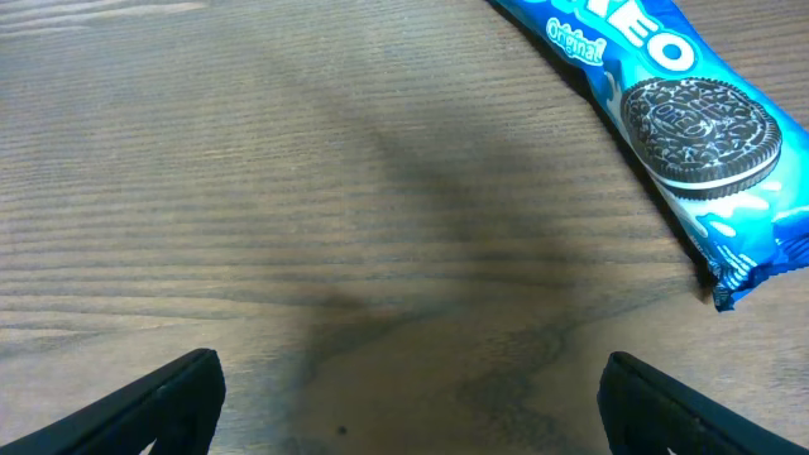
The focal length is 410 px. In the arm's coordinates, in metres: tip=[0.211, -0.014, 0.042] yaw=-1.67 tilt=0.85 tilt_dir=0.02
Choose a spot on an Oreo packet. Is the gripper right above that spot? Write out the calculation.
Oreo packet: at (721, 145)
Going straight down, the gripper lands at: (426, 380)
Offset right in the picture ≈ 0.092 m
Offset up in the picture ≈ 0.063 m
Picture right, in the arm's axes = (cos(yaw), sin(yaw)) = (cos(-1.67), sin(-1.67)) = (-0.099, -0.995)
Picture up, in the arm's axes = (-sin(yaw), cos(yaw)) = (0.995, -0.099)
Move = offset right × picture right + offset up × picture up = 0.092 × (-0.099, -0.995) + 0.063 × (0.995, -0.099) = (0.054, -0.098) m
New position = tip + move = (0.211, -0.014) + (0.054, -0.098) = (0.265, -0.112) m
Distance to move = √(0.054² + (-0.098)²) = 0.112 m
Lined up (within 0.02 m)? 0.112 ≥ 0.02, so no
